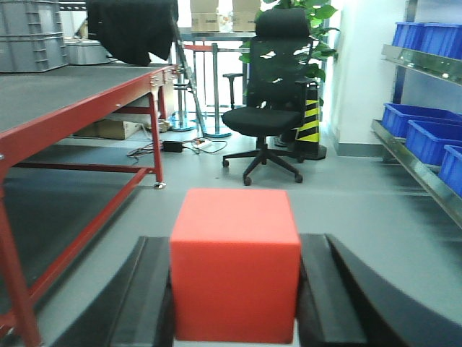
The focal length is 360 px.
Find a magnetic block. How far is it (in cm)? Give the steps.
Pixel: (234, 240)
Edges: (171, 264), (299, 267)
Span in the image = √((299 − 171)² + (267 − 264)²) = 128 px
True span ≈ 3.1 cm
Distance from the camera = focal length × true span ÷ span in the image = 360 × 3.1 ÷ 128 = 8.7 cm
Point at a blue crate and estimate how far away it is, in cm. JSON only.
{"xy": [397, 113], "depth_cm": 226.3}
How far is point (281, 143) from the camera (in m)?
3.177
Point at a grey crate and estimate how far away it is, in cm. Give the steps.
Pixel: (36, 53)
Edges: (32, 35), (33, 71)
Span in the image = √((33 − 32)² + (71 − 35)²) = 36 px
True span ≈ 21.1 cm
Distance from the camera = focal length × true span ÷ span in the image = 360 × 21.1 ÷ 36 = 211.0 cm
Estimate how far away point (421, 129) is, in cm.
191.9
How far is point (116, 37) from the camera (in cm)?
237.6
